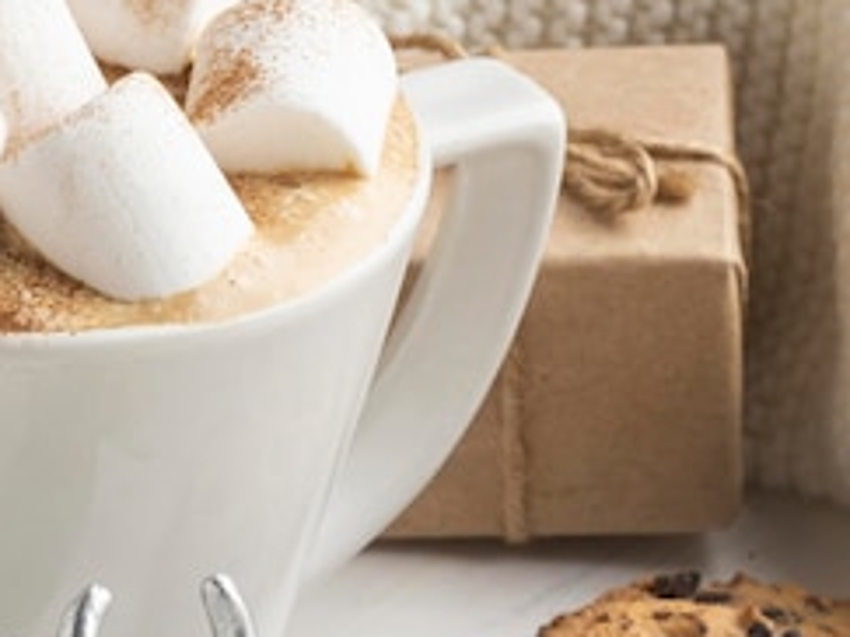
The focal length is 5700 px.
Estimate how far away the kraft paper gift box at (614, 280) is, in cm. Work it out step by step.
Edge pixels: (561, 51), (561, 541)
Actual size ≈ 6.6 cm
Size in pixels = 541 − 51 = 490 px
Depth = focal length × actual size ÷ size in pixels = 5700 × 6.6 ÷ 490 = 76.8 cm
